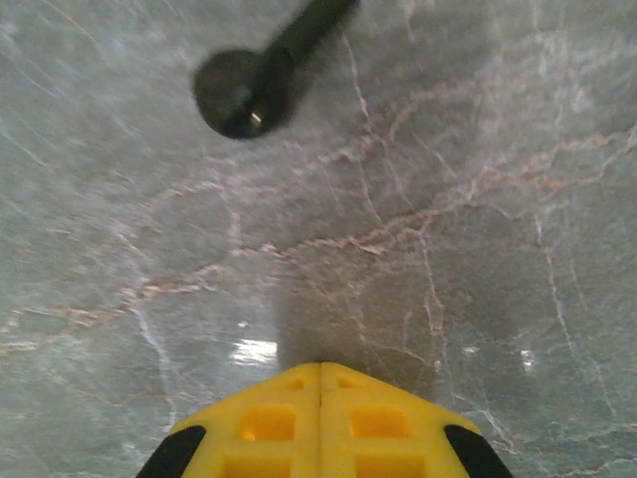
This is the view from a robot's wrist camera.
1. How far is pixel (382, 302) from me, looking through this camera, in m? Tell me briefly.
The z-distance from the camera to pixel (382, 302) is 0.084 meters.
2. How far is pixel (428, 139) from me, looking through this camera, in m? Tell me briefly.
The z-distance from the camera to pixel (428, 139) is 0.071 meters.
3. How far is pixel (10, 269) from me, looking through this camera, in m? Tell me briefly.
The z-distance from the camera to pixel (10, 269) is 0.098 meters.
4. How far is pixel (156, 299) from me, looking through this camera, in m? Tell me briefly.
The z-distance from the camera to pixel (156, 299) is 0.094 meters.
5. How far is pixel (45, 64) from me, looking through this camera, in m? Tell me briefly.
The z-distance from the camera to pixel (45, 64) is 0.078 meters.
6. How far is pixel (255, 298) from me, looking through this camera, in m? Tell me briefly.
The z-distance from the camera to pixel (255, 298) is 0.089 meters.
